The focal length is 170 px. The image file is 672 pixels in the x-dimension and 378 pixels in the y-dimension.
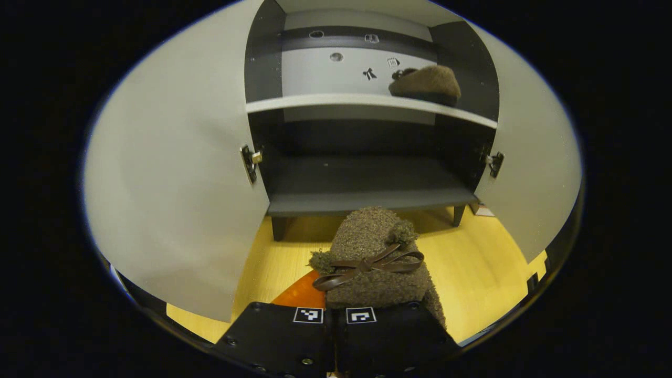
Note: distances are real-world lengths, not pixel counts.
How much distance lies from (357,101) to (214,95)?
0.182 meters

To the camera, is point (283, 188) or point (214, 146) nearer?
point (214, 146)

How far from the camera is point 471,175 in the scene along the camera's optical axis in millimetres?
289

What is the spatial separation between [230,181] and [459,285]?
0.438m

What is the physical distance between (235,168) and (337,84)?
1.232ft

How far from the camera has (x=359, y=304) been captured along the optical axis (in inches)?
3.00

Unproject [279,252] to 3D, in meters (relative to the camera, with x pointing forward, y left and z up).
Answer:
(0.338, 0.126, -0.155)

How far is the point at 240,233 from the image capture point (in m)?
0.191

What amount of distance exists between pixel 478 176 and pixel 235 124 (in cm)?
45.2

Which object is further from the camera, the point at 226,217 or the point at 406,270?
the point at 226,217

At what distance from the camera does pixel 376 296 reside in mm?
78

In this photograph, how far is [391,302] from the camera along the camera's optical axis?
0.073 m

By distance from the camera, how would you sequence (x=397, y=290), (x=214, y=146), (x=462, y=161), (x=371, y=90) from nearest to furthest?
(x=397, y=290), (x=214, y=146), (x=462, y=161), (x=371, y=90)

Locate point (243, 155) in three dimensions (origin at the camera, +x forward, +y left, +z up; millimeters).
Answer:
(203, 128, 56)

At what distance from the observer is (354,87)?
382 mm

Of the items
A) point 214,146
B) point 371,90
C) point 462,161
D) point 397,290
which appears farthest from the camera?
point 371,90

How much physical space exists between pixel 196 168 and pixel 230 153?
0.068 meters

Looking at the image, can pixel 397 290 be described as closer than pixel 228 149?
Yes

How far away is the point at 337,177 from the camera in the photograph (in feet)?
1.269

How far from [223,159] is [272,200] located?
0.170 m

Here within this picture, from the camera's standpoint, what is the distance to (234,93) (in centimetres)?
15.6

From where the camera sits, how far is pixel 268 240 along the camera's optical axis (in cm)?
36.4

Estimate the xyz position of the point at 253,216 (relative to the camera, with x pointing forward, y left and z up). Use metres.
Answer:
(0.234, 0.127, -0.044)
